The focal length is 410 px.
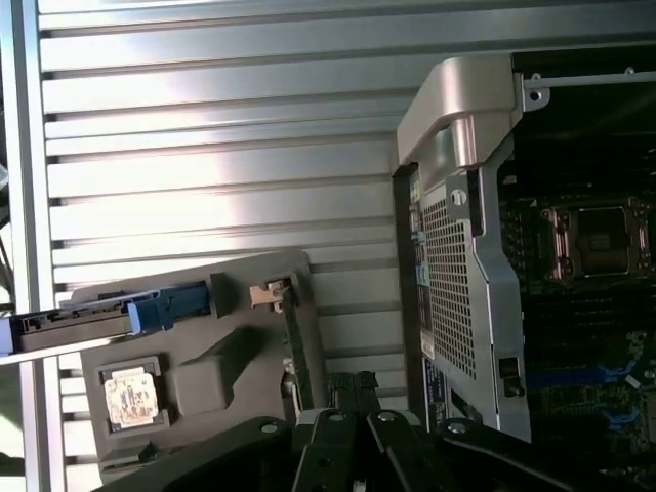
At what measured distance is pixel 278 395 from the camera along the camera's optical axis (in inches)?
14.18

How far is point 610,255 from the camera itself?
0.355m

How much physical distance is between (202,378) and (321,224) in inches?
7.37

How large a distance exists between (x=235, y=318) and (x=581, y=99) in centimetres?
30.7

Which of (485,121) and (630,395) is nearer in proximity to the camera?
(485,121)

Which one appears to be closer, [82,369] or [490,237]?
[490,237]

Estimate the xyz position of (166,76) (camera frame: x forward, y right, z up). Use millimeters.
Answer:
(376, -151, 164)

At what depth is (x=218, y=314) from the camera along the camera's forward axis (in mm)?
331

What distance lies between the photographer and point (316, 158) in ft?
1.233

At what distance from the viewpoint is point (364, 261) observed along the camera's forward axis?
373 millimetres

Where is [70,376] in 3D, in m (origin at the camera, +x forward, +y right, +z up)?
(0.372, -0.239, -0.117)

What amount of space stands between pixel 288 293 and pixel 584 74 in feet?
0.751

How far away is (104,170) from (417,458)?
38.8 centimetres

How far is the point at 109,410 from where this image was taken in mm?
348

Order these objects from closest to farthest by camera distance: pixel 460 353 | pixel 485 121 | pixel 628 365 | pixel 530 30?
pixel 485 121, pixel 460 353, pixel 628 365, pixel 530 30

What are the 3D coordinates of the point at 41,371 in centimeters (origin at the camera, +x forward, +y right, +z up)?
(37.1, -26.5, -11.2)

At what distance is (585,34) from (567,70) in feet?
0.731

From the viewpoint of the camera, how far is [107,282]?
14.72 inches

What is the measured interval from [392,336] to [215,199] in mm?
206

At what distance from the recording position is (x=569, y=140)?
35.9 cm

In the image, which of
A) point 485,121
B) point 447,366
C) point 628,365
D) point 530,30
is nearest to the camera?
point 485,121

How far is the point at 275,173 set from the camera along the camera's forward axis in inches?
14.77

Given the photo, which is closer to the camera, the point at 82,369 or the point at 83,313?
the point at 83,313
